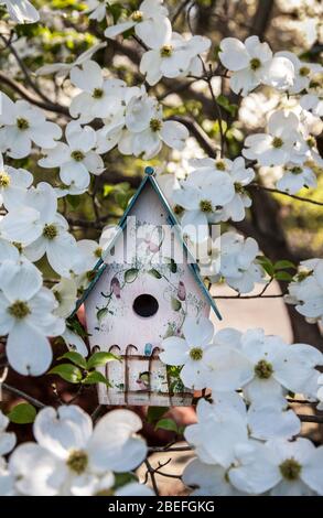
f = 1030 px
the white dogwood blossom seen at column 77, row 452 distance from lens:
78.4 cm
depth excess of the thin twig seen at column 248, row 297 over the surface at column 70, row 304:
17.1 cm
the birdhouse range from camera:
103.8 cm
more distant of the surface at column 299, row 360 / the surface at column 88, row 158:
the surface at column 88, row 158
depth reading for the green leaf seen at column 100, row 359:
91.7 cm
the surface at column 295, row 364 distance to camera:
90.9 cm
